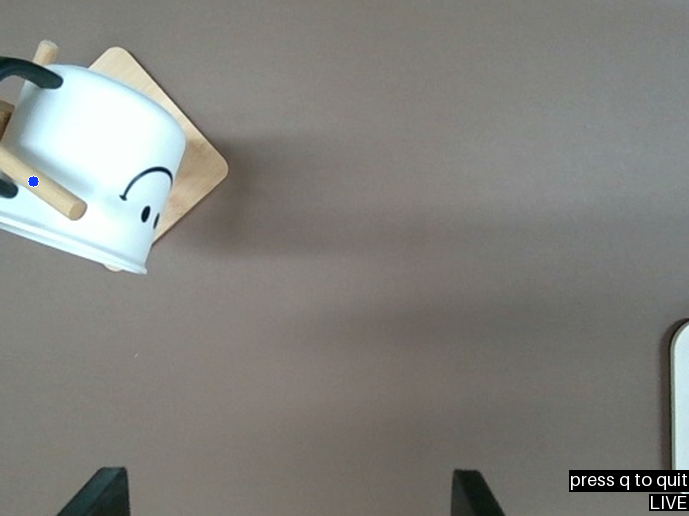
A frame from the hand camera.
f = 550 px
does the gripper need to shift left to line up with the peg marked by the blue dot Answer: yep
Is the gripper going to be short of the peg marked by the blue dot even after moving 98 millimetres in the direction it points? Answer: nope
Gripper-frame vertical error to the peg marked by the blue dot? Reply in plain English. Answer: The peg marked by the blue dot is 102 millimetres up.
